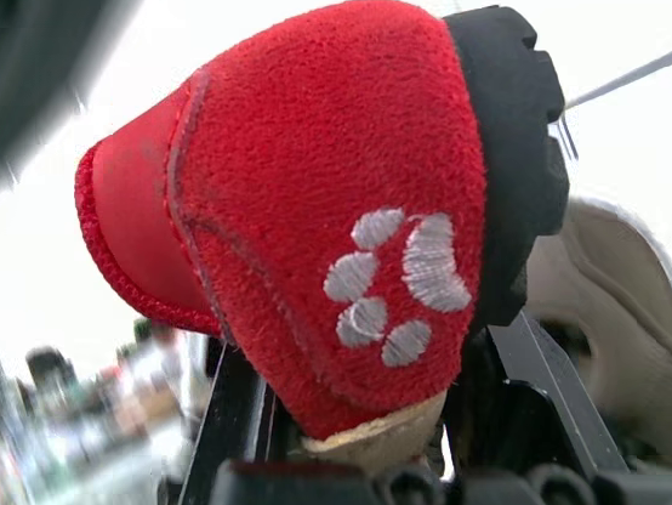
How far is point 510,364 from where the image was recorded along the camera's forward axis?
64 millimetres

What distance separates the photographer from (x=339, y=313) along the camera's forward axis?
5.5cm

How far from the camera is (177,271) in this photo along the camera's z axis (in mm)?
62

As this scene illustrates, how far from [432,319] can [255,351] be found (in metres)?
0.021

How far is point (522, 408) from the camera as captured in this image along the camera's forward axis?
62 mm

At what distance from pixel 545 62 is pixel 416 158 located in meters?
0.022

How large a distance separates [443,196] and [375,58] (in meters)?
0.017

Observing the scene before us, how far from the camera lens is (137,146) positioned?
6.3 centimetres

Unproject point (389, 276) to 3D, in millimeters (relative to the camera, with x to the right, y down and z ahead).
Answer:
(6, 3, 54)

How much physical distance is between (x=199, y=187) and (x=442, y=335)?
33mm

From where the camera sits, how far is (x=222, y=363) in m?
0.067

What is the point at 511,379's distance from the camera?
6.2 centimetres

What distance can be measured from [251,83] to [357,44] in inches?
0.52

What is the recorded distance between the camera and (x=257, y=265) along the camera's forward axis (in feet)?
0.177

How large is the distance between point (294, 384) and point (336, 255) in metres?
0.017

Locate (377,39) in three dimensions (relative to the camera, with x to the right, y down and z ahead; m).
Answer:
(0.005, -0.025, 0.053)

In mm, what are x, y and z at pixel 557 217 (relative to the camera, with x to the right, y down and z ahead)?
(27, -4, 57)

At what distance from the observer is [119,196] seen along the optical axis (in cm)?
6.5
